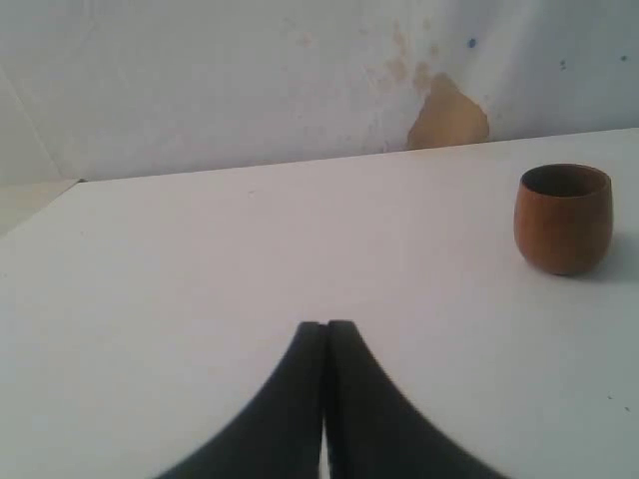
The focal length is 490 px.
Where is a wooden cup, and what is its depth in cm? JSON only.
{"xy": [562, 220], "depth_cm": 38.1}
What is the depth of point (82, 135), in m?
0.773
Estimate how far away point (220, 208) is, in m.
0.640
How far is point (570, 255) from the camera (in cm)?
39.3
